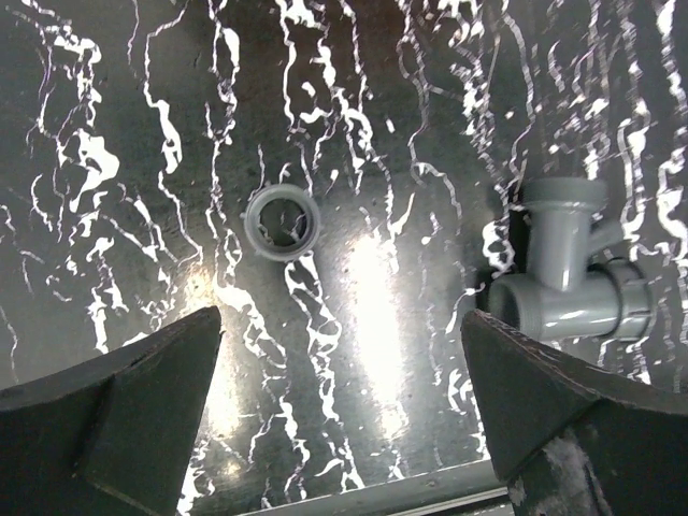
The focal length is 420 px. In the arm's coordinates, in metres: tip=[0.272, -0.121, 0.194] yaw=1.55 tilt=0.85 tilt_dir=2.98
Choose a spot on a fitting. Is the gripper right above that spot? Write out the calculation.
Fitting: at (562, 298)
Going straight down, the gripper lands at: (306, 280)
Error right in the image ≈ 0.183 m
Error up in the image ≈ -0.009 m
Image right, in the arm's axes = (cos(yaw), sin(yaw)) = (cos(1.55), sin(1.55)) = (0.021, 1.000)
Image up, in the arm's axes = (-sin(yaw), cos(yaw)) = (-1.000, 0.021)
Move = error right × image right + error up × image up = 0.183 × (0.021, 1.000) + (-0.009) × (-1.000, 0.021) = (0.013, 0.183) m
New position = tip + move = (0.272, -0.121) + (0.013, 0.183) = (0.285, 0.062) m
Length of the move = √(0.013² + 0.183²) = 0.183 m
Lined up (within 0.02 m)? 0.183 ≥ 0.02, so no
